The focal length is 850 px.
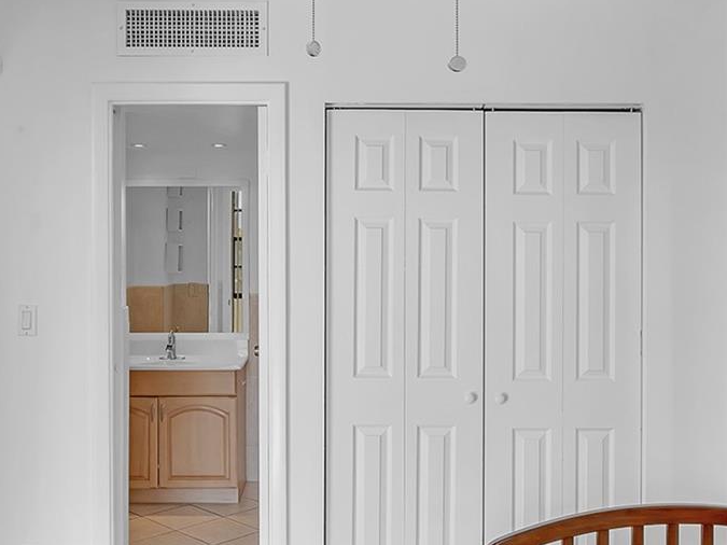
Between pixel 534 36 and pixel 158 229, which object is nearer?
pixel 534 36

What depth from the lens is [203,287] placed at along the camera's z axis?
540 centimetres

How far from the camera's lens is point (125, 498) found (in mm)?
3937

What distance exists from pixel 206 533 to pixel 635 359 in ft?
8.10

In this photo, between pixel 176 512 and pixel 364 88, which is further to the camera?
pixel 176 512

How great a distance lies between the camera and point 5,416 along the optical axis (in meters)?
3.22

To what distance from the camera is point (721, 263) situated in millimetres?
3328

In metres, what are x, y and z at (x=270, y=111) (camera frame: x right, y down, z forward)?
(-0.36, -0.62, 3.27)

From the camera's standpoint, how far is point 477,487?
3.37m

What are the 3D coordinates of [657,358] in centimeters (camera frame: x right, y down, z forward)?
(115, 34, 339)

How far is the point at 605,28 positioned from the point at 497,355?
1.34 m

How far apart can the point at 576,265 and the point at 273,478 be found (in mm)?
1453

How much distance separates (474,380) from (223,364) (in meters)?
2.14

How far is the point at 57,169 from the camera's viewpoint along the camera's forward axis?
127 inches

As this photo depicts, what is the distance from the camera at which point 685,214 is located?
3382mm

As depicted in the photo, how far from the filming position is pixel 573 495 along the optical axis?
11.2ft

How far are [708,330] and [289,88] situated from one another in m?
1.86

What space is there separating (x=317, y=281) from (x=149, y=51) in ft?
3.60

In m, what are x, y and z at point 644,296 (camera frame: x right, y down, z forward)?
(1.10, 0.10, 3.40)

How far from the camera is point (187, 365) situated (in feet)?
16.4
